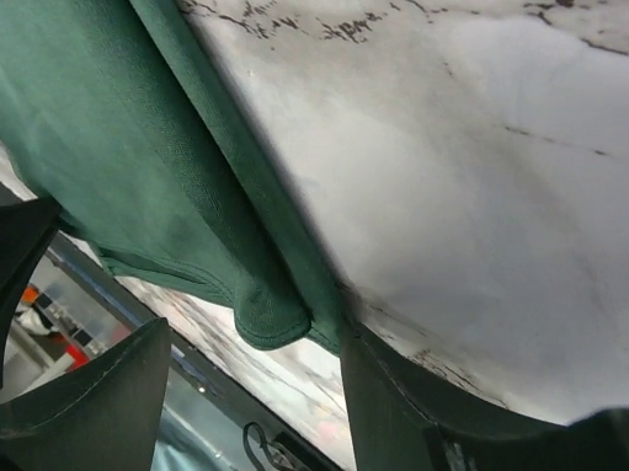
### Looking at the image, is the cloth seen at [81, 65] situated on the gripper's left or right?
left

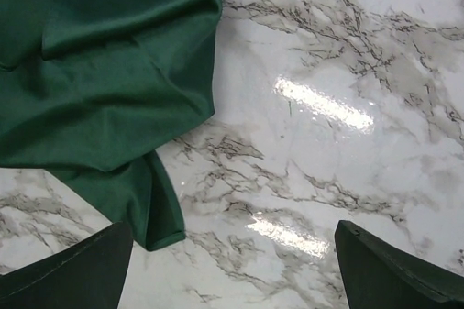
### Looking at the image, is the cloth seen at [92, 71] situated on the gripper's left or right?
left

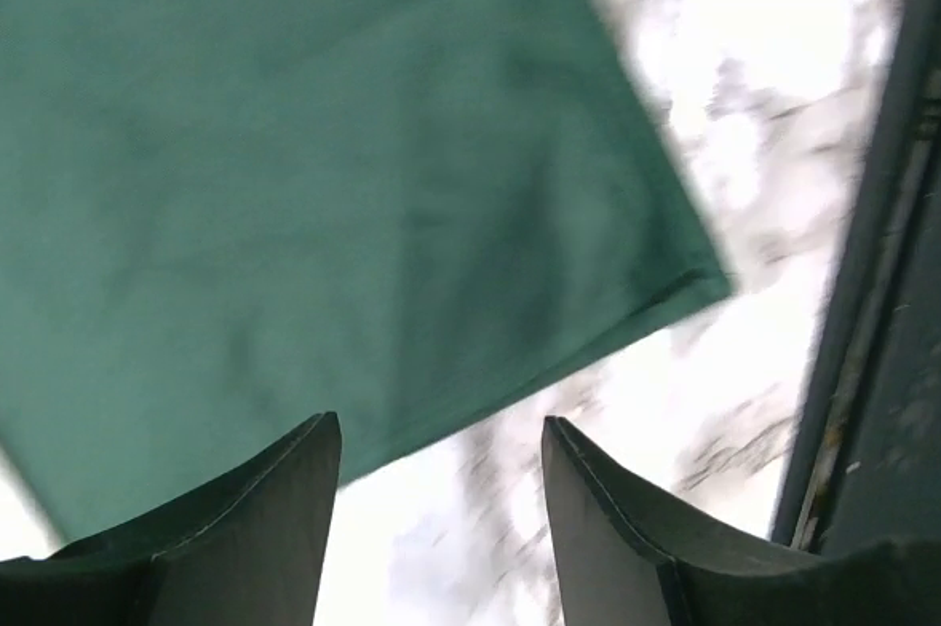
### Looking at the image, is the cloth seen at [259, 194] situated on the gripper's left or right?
left

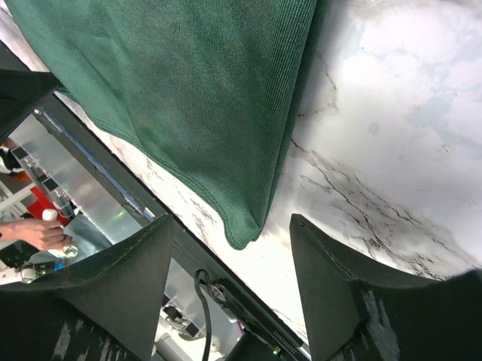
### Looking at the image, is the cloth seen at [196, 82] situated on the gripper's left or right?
left

